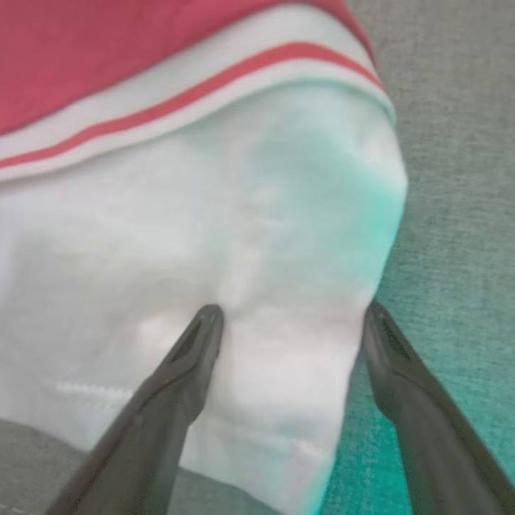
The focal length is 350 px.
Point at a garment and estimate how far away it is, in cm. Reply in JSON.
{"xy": [199, 190], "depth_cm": 10.0}
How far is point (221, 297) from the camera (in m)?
0.101
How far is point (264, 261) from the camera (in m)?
0.096
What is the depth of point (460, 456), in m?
0.062
